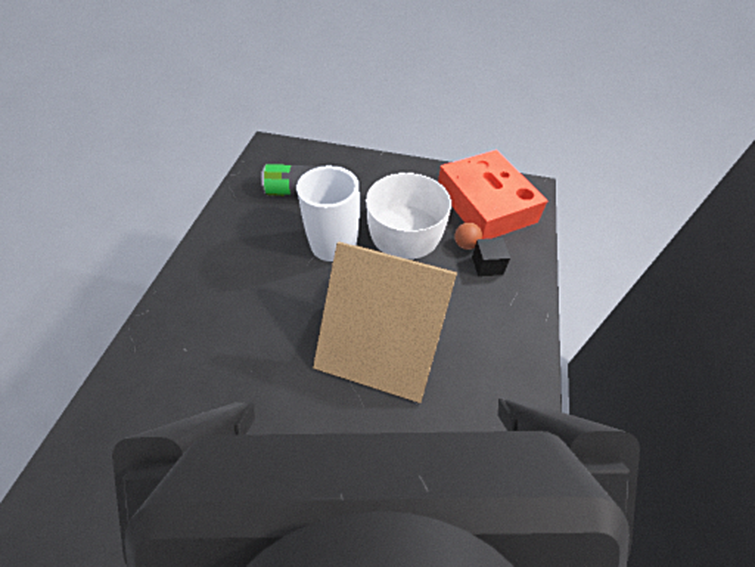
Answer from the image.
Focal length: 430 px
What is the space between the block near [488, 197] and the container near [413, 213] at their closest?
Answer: 1.6 inches
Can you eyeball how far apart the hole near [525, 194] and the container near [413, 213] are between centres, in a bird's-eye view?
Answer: 8.0 inches
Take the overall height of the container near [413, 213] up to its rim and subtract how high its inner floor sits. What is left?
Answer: 2.6 inches
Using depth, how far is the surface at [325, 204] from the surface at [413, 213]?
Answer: 6.2 inches
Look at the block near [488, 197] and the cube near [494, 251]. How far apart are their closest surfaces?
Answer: 1.2 inches
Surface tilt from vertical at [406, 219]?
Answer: 90 degrees
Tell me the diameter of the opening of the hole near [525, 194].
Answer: 1.2 inches
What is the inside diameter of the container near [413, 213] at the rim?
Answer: 5.0 inches
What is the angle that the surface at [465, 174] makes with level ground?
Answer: 0 degrees
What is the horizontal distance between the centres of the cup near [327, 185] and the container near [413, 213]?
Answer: 4.8 inches
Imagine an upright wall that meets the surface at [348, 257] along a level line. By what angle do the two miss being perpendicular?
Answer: 52 degrees
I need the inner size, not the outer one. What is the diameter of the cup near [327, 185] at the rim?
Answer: 3.0 inches
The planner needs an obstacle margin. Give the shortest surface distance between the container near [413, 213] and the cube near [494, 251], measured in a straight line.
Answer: 2.1 inches
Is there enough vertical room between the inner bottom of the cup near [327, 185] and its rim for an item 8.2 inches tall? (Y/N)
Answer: N
